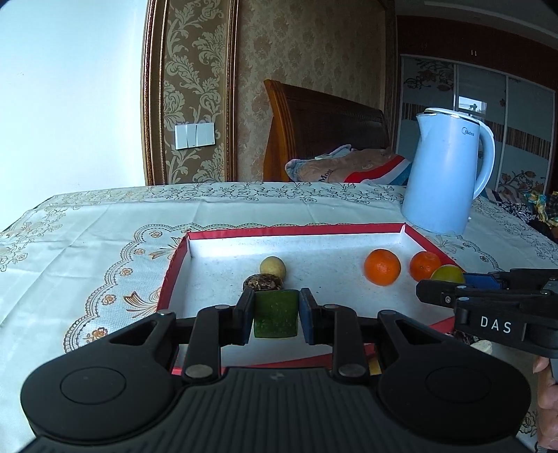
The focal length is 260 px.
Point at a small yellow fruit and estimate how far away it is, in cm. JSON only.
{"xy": [272, 265], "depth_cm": 27.2}
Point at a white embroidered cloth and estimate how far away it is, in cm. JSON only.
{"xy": [84, 261], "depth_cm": 28.7}
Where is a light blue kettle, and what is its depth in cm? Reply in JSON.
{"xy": [442, 186], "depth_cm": 40.1}
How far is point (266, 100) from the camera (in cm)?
118.6
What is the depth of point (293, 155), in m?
1.237
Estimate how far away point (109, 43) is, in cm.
53.9
